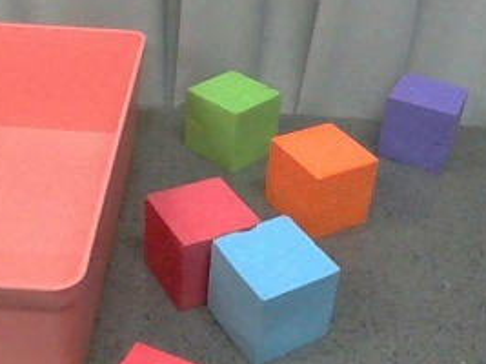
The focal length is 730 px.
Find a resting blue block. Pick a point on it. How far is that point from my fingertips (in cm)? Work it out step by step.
Where the fingertips would meet: at (278, 317), depth ≈ 10.2 cm
Resting blue block: at (272, 279), depth ≈ 43.0 cm
Forward = object depth - fingertip depth = 43.0 - 10.2 = 32.8 cm
Right of the fingertips ≈ 2.9 cm
Down from the fingertips ≈ 3.7 cm
Distance = √(forward² + right² + down²) = √(32.8² + 2.9² + 3.7²) = 33.1 cm
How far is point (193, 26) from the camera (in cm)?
67.9
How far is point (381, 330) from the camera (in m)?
0.486
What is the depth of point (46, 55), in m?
0.631
